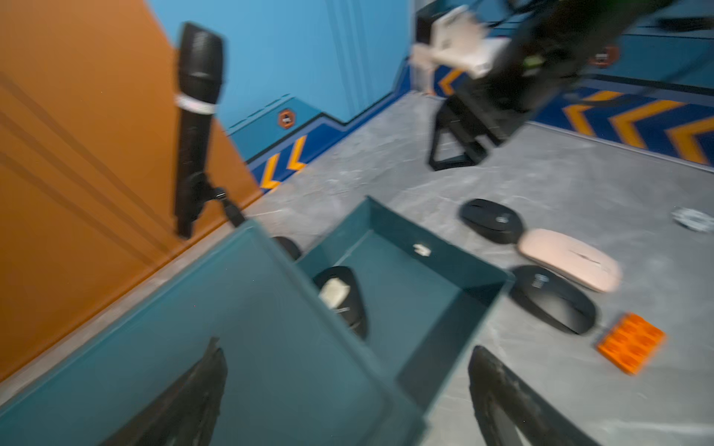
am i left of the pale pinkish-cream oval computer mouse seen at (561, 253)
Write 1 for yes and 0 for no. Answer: 1
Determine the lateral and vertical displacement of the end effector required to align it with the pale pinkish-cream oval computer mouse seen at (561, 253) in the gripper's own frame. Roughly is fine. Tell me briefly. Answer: Move the gripper 292 mm right and 107 mm down.
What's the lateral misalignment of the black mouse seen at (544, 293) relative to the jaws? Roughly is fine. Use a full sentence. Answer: Lining my fingers up with the black mouse seen at (544, 293) takes a sideways move of 245 mm right.
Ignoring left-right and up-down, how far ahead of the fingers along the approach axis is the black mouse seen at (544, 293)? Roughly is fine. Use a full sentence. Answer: The approach-axis offset between the TCP and the black mouse seen at (544, 293) is 178 mm.
